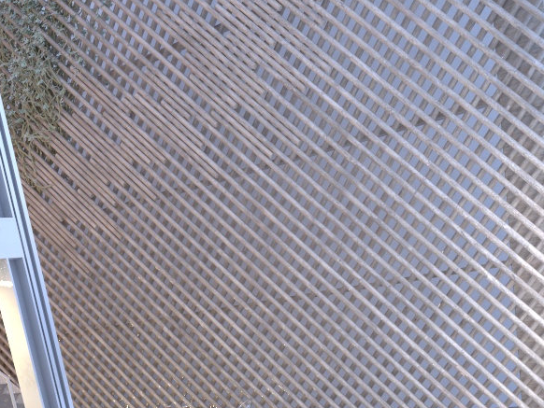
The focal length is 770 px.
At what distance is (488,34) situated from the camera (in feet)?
17.7

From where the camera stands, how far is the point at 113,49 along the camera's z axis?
5.65 m

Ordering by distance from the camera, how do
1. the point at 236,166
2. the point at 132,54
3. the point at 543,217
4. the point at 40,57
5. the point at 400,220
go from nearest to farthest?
the point at 543,217, the point at 400,220, the point at 236,166, the point at 132,54, the point at 40,57

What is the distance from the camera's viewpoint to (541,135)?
4121mm

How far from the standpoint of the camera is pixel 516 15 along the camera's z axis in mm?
4268

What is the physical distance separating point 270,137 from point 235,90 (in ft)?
4.75

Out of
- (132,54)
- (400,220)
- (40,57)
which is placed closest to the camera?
(400,220)

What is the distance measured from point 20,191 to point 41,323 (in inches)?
22.0

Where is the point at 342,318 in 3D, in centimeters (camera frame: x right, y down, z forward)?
(41, 63, 466)

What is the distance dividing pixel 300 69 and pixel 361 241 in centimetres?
207

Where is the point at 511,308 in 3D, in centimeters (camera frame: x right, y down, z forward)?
(126, 51, 414)

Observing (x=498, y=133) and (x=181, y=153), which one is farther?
(x=181, y=153)

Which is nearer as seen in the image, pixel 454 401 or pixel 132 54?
pixel 454 401

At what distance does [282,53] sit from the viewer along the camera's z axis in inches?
254

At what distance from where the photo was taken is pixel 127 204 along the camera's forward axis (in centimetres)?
577

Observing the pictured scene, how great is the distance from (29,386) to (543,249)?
263 cm

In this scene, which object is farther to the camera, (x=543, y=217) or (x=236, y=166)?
(x=236, y=166)

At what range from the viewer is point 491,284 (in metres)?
4.21

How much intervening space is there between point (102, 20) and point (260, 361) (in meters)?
2.33

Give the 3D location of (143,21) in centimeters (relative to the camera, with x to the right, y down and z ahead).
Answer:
(-77, -100, 552)

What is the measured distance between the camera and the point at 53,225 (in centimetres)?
605

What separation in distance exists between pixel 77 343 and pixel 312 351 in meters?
2.17

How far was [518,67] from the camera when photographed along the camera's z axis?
4230mm
